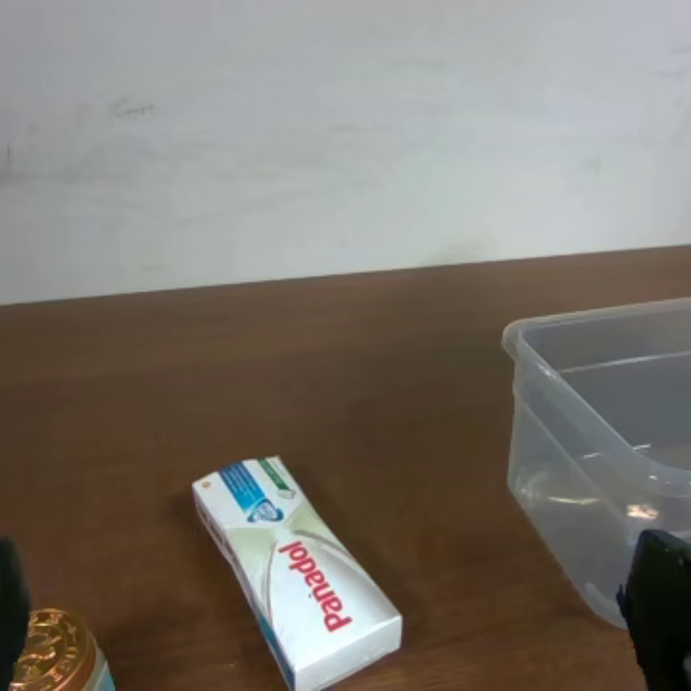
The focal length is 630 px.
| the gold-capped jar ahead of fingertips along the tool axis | 2.8 inches |
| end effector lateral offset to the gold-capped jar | left by 3.6 inches |
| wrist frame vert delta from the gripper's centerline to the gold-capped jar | down by 4.6 inches |
